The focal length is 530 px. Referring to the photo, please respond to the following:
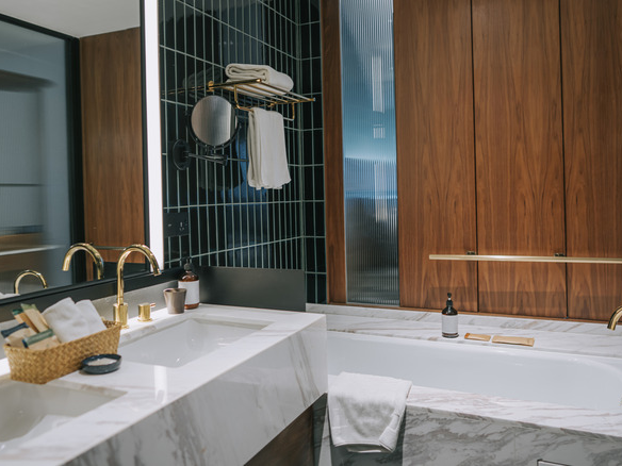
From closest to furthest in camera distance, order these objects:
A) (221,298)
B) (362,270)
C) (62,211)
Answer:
(62,211)
(221,298)
(362,270)

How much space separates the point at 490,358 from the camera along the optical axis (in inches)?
95.0

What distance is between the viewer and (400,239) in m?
3.03

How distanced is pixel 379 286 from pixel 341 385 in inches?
50.2

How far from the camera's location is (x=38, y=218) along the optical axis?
1.47 metres

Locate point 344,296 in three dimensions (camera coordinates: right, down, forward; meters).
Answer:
(0.20, 0.38, 3.22)

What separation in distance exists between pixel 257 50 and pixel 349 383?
1.82 m

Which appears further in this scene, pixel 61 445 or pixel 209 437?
pixel 209 437

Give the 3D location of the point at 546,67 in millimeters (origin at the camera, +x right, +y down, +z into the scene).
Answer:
(1176, -826, 2663)

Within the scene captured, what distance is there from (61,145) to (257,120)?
120 cm

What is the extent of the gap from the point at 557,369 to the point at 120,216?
189cm

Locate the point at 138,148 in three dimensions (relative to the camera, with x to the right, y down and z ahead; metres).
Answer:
(-0.63, -0.31, 1.94)

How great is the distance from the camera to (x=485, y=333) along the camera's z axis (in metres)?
2.65

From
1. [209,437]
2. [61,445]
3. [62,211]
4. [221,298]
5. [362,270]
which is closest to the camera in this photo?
[61,445]

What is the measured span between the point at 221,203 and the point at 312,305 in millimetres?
1030

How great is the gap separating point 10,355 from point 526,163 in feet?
8.02

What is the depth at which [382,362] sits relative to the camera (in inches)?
104

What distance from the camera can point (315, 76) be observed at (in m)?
3.19

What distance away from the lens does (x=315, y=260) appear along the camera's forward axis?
10.7ft

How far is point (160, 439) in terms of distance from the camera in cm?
103

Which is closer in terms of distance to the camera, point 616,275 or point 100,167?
point 100,167

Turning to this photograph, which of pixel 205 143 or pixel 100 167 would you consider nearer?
pixel 100 167

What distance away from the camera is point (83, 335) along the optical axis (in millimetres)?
1271
